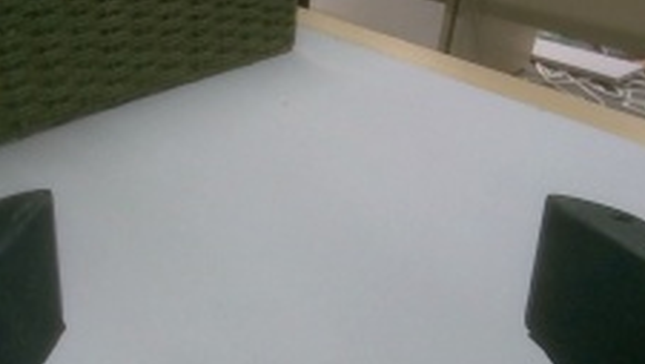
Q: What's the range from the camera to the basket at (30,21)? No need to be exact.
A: 36 centimetres
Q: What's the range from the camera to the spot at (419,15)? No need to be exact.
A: 205 centimetres
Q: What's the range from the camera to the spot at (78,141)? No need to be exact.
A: 39 centimetres
